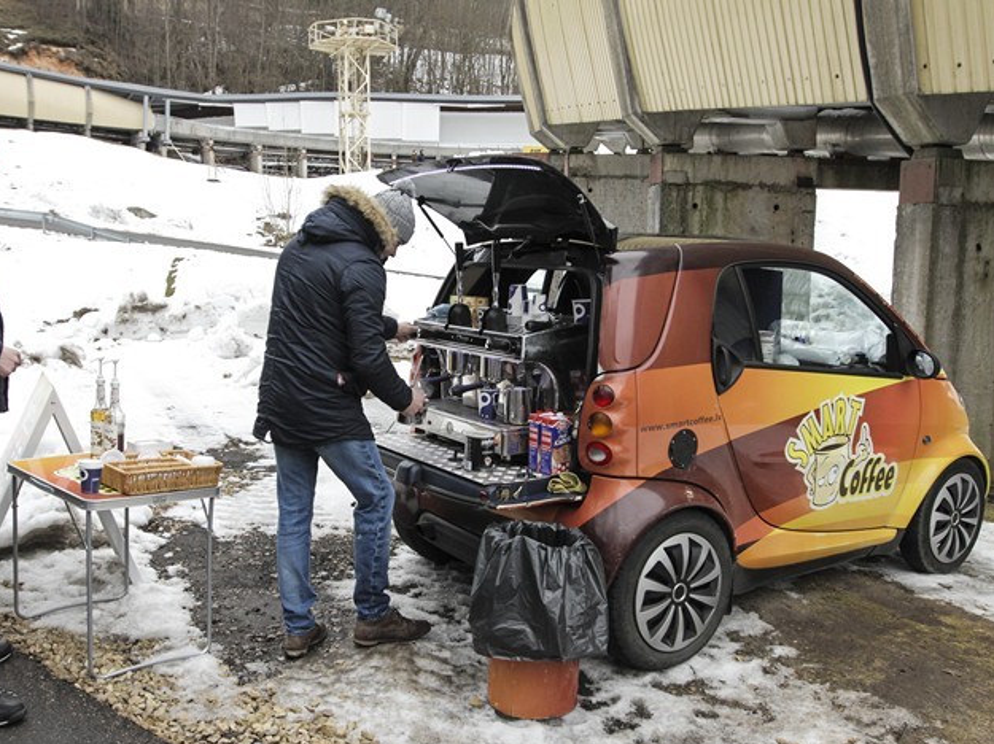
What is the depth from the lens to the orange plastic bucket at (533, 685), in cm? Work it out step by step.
Opposite edges: (486, 688), (578, 692)
Physical size parallel to the image plane: about 36.1 cm
Apparent size = sqrt((578 - 486)^2 + (692 - 688)^2) = 92 px
Focal length: about 970 px
Depth = focal length * physical size / apparent size = 970 * 36.1 / 92 = 380.6 cm
